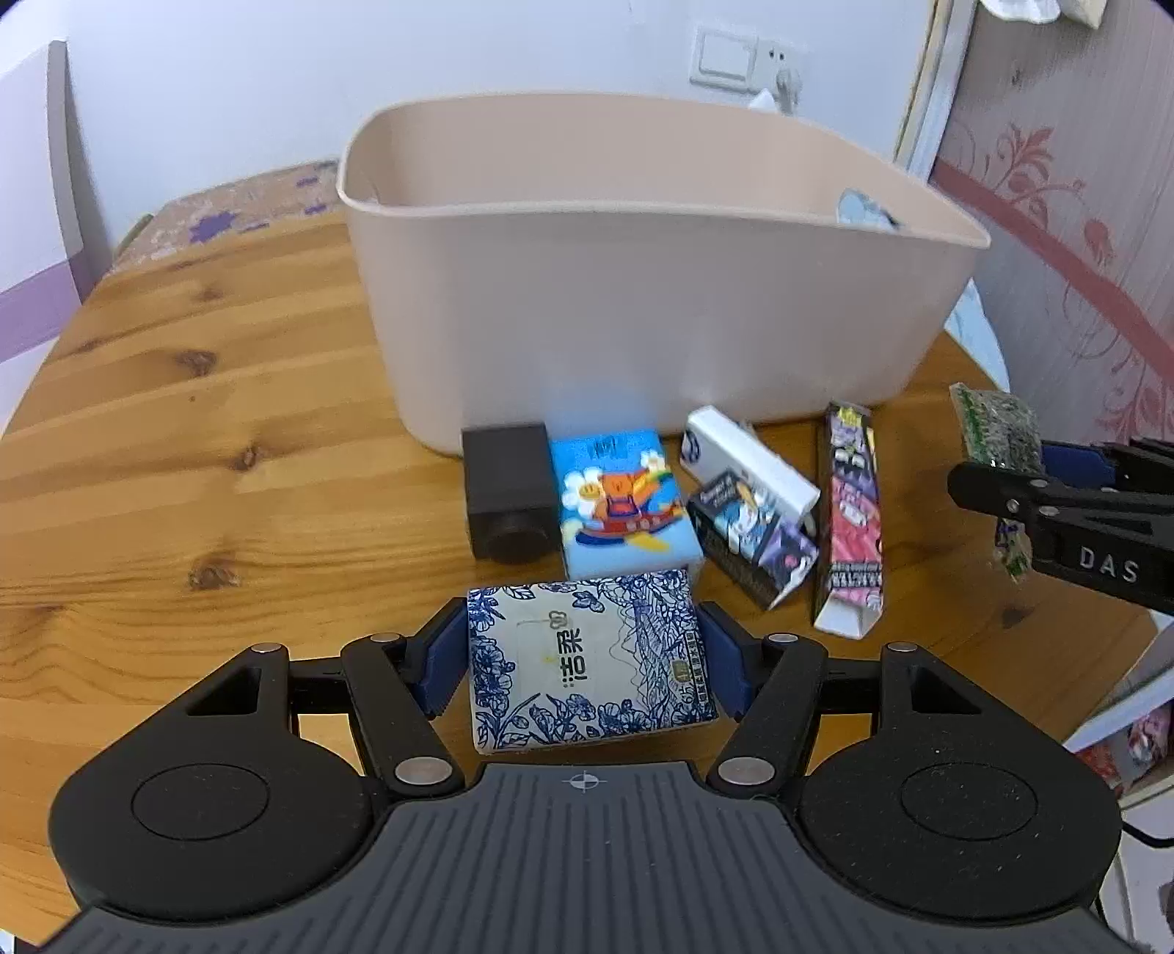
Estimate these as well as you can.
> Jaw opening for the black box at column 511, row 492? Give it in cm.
3.2 cm.
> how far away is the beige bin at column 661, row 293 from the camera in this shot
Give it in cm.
17.0 cm.
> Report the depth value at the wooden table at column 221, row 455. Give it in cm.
22.6 cm.
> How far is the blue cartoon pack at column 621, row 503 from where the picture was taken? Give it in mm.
198 mm.
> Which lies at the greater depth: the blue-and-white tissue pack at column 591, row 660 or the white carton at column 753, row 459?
The white carton.
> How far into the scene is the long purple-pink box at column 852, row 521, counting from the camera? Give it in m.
0.200 m.
